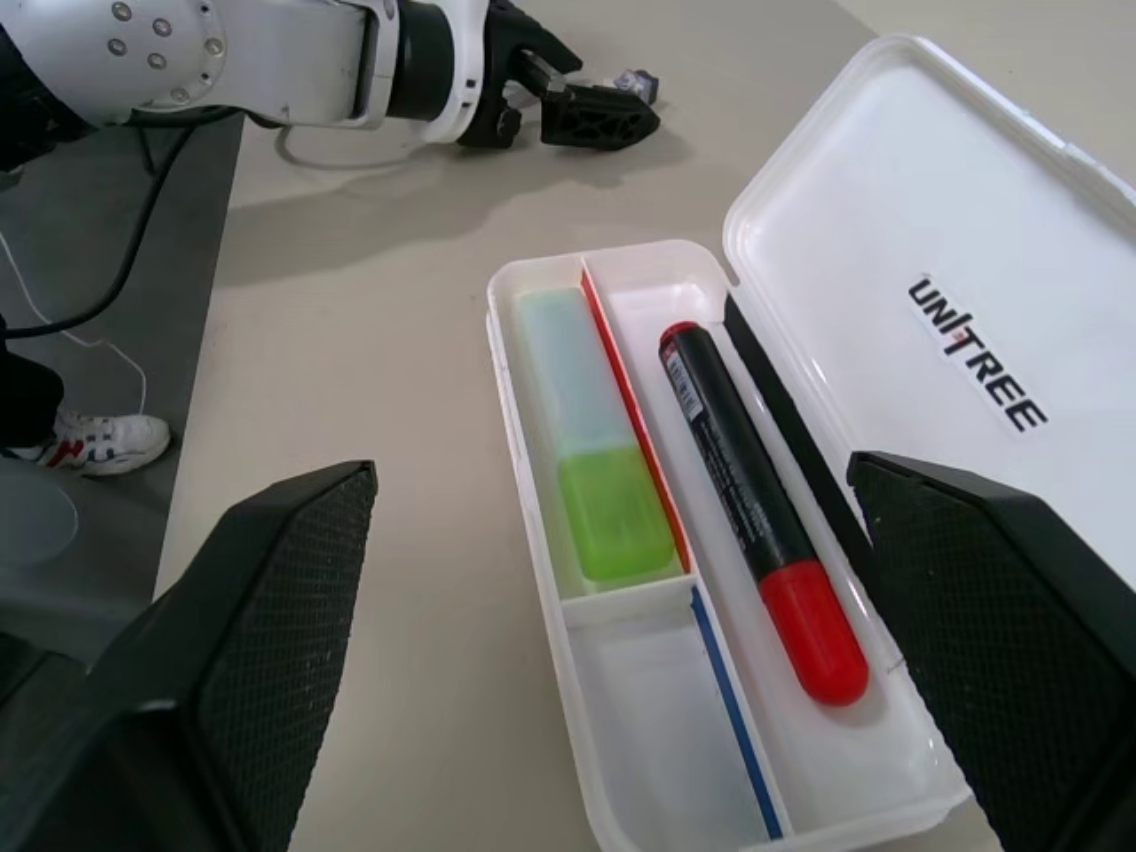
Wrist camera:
Looking at the picture, what's the actual width of the red marker?
Answer:
0.017 meters
For this image, determine the depth of the red marker.
[A] 0.022 meters
[B] 0.096 meters
[C] 0.046 meters
[D] 0.199 meters
Answer:
[D] 0.199 meters
Tell me the actual length of the red marker.
[A] 0.016 meters
[B] 0.129 meters
[C] 0.064 meters
[D] 0.032 meters
Answer:
[B] 0.129 meters
